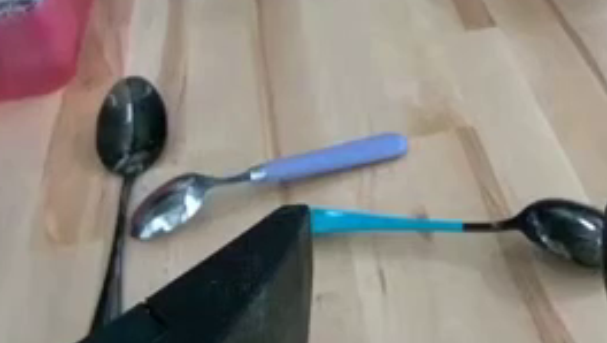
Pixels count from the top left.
The Euclidean distance from the pink bin near (17, 42) to point (523, 323) measures 358 millimetres.
Measured point to point, point (201, 334) and point (523, 97) are 420 millimetres apart.
Measured from the camera, the closer of the pink bin near (17, 42) and point (408, 164) is point (408, 164).
Comparing how far point (479, 180) and point (523, 323) are from the camera, the farther is point (479, 180).
In this image, the depth of point (134, 88) is roughly 481 millimetres.
